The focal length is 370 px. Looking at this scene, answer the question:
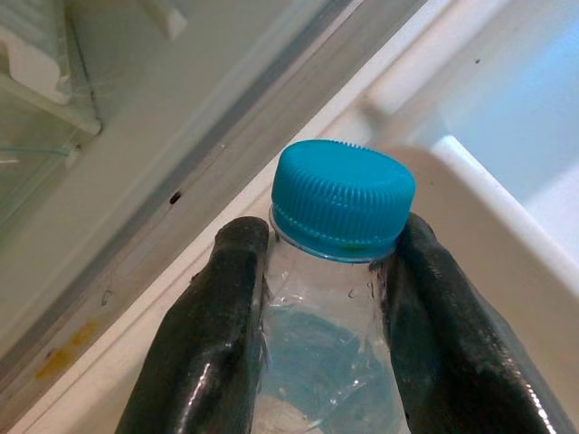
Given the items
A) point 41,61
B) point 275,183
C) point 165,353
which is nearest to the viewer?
point 165,353

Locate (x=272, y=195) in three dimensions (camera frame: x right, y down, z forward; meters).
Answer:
(-0.004, -0.004, 0.082)

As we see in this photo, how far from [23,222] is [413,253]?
33.0 cm

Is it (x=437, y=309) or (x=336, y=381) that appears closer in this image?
(x=437, y=309)

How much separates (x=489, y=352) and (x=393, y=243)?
1.06 inches

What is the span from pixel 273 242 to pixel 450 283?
3.7cm

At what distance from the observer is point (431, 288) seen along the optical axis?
66mm

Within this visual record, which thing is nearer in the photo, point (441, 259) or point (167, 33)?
point (441, 259)

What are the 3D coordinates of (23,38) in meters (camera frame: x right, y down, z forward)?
(-0.157, -0.102, 0.217)

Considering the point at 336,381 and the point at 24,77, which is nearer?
the point at 336,381

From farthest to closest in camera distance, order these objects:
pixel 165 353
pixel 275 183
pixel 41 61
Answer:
pixel 41 61, pixel 275 183, pixel 165 353

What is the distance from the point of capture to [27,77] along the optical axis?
0.230 m

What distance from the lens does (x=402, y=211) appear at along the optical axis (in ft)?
0.247

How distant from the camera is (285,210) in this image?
0.249 ft

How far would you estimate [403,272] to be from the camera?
0.074 meters

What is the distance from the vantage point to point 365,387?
9.9 centimetres

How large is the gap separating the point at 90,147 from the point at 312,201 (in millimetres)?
262

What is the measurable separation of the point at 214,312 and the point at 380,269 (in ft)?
0.123

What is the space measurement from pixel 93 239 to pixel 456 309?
0.853 ft

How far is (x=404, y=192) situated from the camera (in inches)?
2.95

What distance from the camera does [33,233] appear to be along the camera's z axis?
0.981 ft

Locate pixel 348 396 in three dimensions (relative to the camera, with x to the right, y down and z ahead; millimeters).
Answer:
(17, 51, 102)

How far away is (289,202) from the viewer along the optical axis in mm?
74
